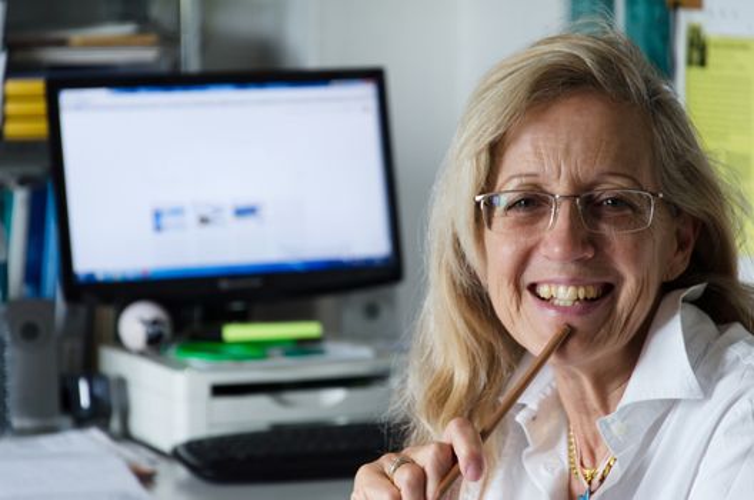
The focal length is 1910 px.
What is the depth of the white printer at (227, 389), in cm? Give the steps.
Opposite edges: (98, 367), (394, 364)
Real size ~ 34.3 cm
Size in the image = sqrt((394 - 98)**2 + (367 - 364)**2) = 296 px
Depth = focal length * real size / size in the image = 1910 * 34.3 / 296 = 221.3 cm
